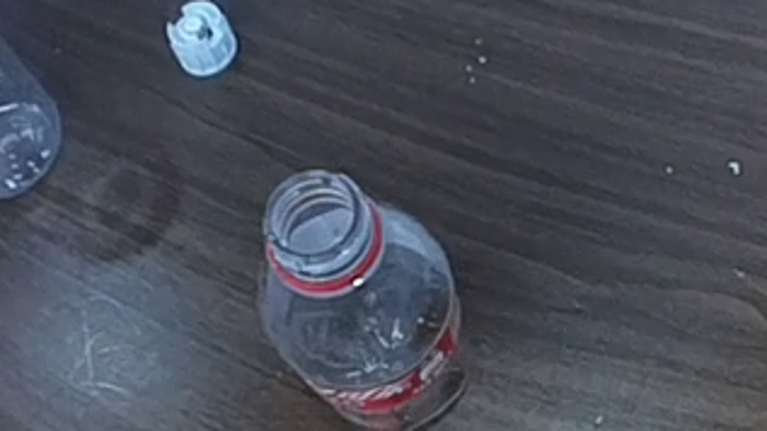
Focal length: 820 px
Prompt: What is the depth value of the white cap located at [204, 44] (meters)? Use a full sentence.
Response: From where the picture was taken, the white cap located at [204, 44] is about 0.409 meters away.

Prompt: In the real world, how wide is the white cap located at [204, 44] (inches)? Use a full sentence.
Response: The estimated width of the white cap located at [204, 44] is 1.3 inches.

